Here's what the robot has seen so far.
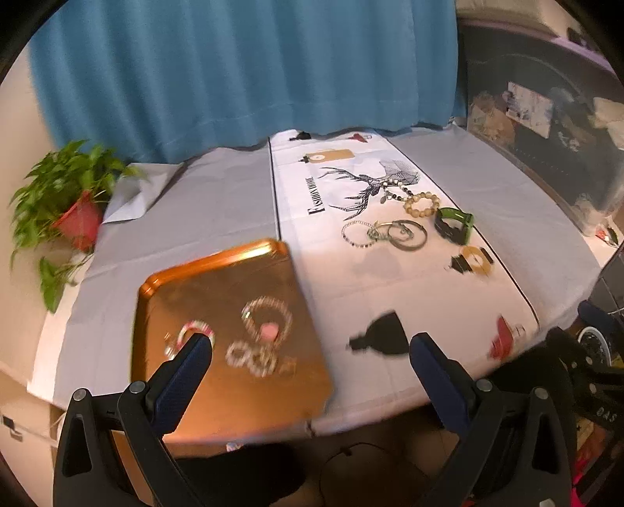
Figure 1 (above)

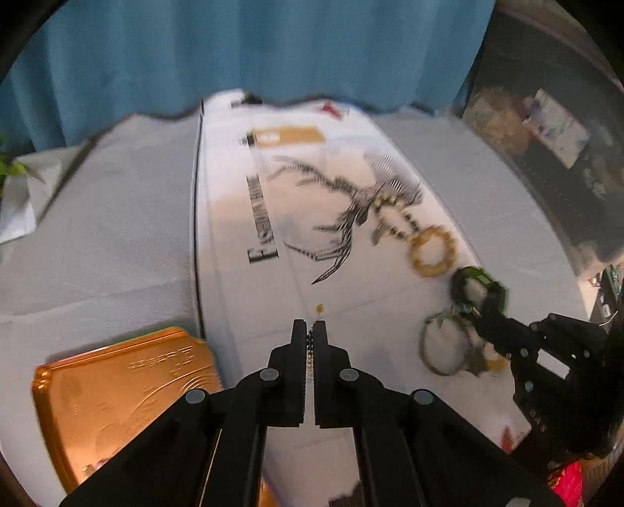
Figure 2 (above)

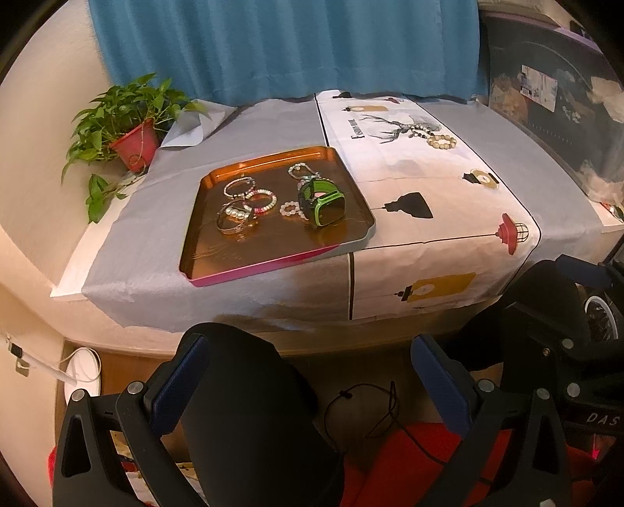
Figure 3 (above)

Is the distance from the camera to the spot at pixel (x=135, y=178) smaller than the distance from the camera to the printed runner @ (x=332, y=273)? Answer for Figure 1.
No.
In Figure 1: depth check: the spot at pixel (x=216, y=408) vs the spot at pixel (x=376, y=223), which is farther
The spot at pixel (x=376, y=223).
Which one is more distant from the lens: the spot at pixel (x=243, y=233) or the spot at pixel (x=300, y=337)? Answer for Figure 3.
The spot at pixel (x=300, y=337).
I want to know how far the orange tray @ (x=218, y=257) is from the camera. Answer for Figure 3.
Approx. 294 millimetres.
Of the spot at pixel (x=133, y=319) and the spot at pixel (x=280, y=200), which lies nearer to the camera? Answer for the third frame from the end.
The spot at pixel (x=133, y=319).
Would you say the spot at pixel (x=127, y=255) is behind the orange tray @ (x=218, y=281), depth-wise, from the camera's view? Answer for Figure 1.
Yes.
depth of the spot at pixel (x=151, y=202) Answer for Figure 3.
Approx. 418 millimetres.
